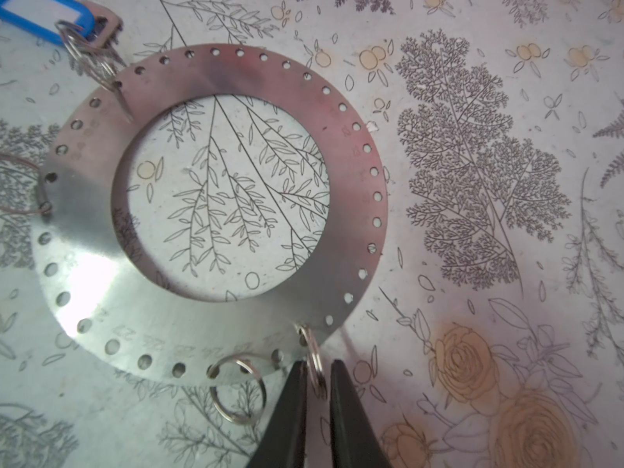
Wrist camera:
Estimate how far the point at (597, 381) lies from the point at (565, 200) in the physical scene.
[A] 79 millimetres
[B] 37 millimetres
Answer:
A
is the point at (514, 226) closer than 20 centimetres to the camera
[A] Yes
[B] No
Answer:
A
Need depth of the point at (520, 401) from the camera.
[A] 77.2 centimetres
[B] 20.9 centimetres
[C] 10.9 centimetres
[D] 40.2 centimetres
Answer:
C
